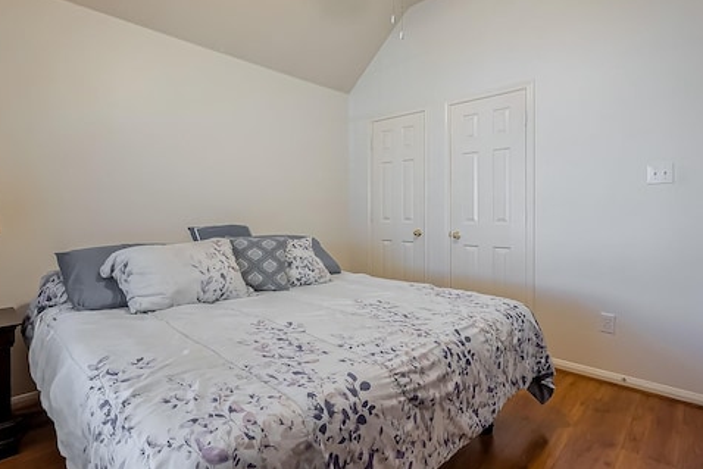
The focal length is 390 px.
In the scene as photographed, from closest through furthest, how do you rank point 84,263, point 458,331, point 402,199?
point 458,331, point 84,263, point 402,199

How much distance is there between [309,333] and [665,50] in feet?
8.73

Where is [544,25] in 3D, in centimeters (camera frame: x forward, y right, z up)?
(279, 138, 151)

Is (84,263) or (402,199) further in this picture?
(402,199)

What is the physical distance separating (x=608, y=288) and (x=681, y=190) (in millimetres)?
725

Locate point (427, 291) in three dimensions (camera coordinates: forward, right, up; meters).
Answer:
(2.21, 0.41, -0.31)

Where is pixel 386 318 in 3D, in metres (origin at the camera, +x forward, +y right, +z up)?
(1.73, 0.14, -0.36)

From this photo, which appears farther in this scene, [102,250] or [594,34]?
[594,34]

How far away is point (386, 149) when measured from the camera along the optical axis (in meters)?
3.80

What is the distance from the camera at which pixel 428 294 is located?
2.14m

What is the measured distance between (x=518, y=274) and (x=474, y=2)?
7.20ft

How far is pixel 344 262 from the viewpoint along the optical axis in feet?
13.7

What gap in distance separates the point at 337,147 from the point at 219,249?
2138 millimetres

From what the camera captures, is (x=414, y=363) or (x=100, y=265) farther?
(x=100, y=265)

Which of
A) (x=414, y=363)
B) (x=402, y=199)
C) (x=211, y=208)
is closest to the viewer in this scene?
(x=414, y=363)

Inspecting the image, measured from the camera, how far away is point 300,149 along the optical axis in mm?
3640

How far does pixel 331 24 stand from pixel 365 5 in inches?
13.4

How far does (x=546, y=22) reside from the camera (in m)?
2.78

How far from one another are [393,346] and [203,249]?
126 cm

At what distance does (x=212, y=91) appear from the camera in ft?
9.65

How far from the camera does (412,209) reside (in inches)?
143

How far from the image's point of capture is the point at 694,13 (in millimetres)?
2266

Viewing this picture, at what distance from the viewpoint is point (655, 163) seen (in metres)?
2.44
